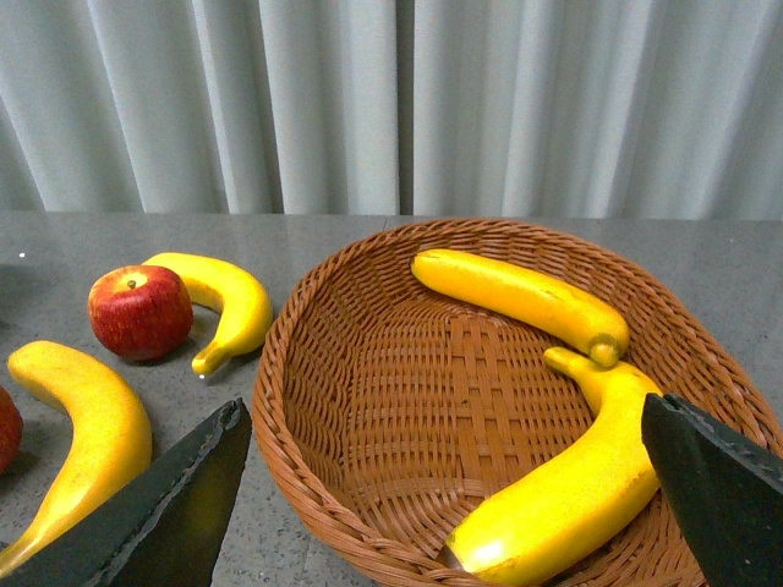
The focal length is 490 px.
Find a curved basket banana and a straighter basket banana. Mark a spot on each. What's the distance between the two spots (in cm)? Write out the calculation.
Curved basket banana: pixel (575, 491), depth ≈ 20.9 cm
Straighter basket banana: pixel (520, 297), depth ≈ 36.6 cm
Difference across the image ≈ 8.6 cm
Depth difference = 36.6 − 20.9 = 15.7 cm
Distance = √(difference across the image² + depth difference²) = √(8.6² + 15.7²) = 17.9 cm
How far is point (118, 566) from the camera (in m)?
0.060
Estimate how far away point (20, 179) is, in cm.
66.0
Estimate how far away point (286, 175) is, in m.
0.624
